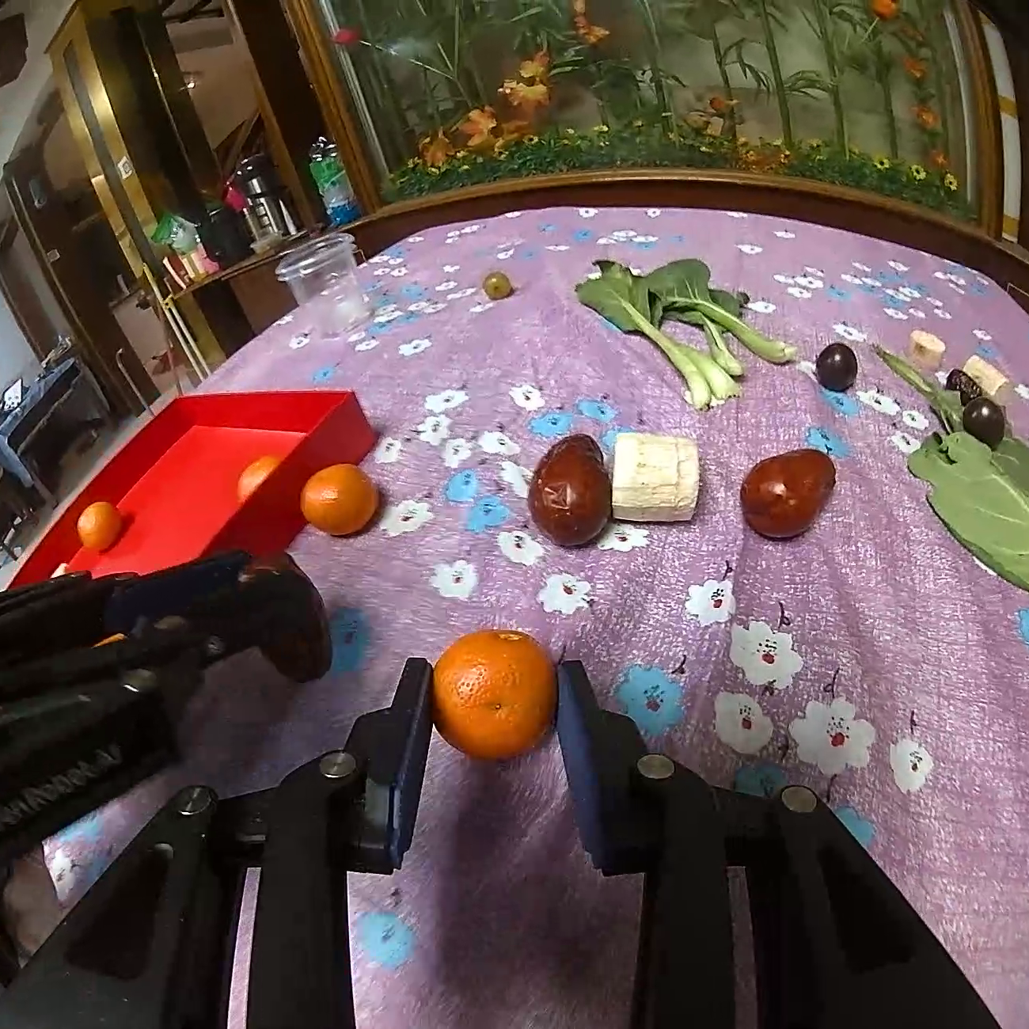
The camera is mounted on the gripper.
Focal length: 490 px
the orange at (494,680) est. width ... 2.9 cm
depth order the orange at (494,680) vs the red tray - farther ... the red tray
